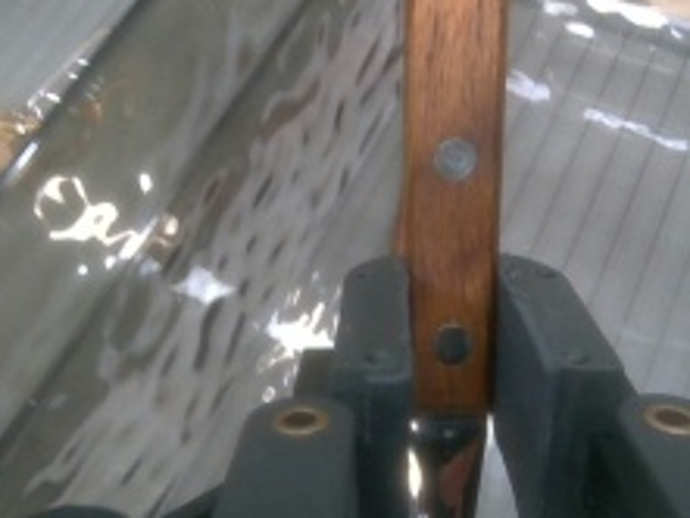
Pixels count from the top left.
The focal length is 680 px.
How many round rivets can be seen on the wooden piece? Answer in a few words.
Two rivets

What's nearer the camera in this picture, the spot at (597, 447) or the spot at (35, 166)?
spot at (597, 447)

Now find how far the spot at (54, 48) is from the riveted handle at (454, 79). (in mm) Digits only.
214

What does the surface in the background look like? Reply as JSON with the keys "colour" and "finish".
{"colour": "grey", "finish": "shiny"}

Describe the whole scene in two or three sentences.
A dark gripper holds a brown wooden handle with round metal rivets, with a shiny metallic part below the wood. Behind it is a grey, glossy surface with wrinkled reflections and bright highlights, and thin parallel lines on the right.

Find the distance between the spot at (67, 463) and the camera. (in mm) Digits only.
128

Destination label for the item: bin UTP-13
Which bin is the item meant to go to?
UTP-13

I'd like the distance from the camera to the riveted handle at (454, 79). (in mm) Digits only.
80

